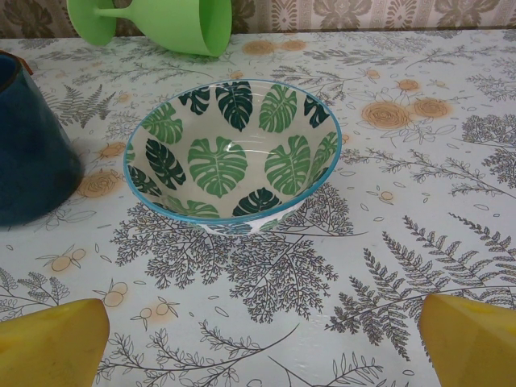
Question: What planar move lines the claw up with the dark blue mug at pixel (x=40, y=164), no forward motion (centimeters)? Roughly is fine. Say it as you would aloud.
Answer: left: fourteen centimetres; up: zero centimetres

Question: What's the distance from the claw tips to the leaf-patterned bowl at pixel (x=230, y=156) (centimeters)? Roughly is fine. Say it as you would aloud.
Answer: fifteen centimetres

Question: Find the depth of the dark blue mug at pixel (x=40, y=164). In centimeters, please. Roughly is fine. Say it as you would aloud.
Answer: twenty centimetres

